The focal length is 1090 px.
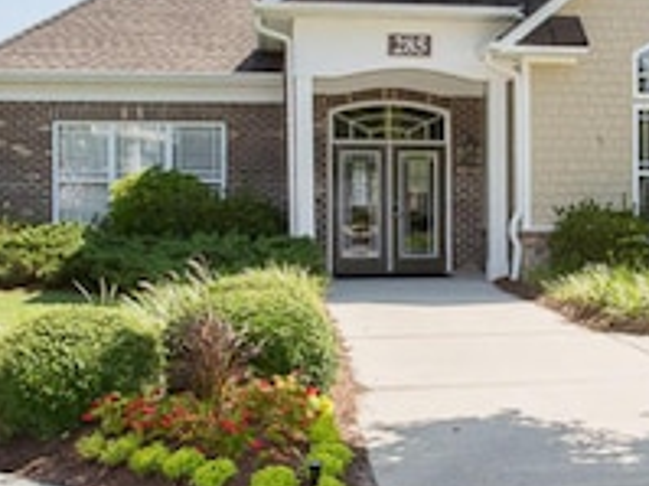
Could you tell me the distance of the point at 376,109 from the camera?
763 inches

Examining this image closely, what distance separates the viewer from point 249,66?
63.9 ft

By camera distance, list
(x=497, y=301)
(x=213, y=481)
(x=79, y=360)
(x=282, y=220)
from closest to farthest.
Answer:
(x=213, y=481) → (x=79, y=360) → (x=497, y=301) → (x=282, y=220)

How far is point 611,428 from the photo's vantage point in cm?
783

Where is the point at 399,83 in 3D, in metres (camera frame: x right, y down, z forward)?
(1.25, -2.62, 17.69)

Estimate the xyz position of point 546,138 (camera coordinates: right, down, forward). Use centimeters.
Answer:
(350, -163, 1676)

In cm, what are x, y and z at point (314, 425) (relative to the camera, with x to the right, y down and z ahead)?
(-3, 112, 699)

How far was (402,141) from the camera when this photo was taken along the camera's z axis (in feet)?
63.6

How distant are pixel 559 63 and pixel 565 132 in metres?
1.08

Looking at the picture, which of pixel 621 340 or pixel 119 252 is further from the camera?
pixel 119 252

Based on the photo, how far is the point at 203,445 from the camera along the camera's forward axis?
6.74 m

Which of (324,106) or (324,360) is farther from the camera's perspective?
(324,106)

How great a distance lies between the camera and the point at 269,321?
8.52m

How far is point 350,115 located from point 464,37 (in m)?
3.11

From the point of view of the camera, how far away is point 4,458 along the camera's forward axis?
7.37 metres

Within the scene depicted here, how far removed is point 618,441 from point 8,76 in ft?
47.0

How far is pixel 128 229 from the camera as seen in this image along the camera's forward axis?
700 inches

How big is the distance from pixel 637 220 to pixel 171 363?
9338 mm

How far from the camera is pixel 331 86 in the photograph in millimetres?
17571

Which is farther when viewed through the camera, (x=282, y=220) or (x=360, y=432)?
(x=282, y=220)

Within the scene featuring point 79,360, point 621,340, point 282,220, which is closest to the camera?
point 79,360

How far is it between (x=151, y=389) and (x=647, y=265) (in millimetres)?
9164

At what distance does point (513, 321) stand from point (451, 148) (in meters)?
6.51
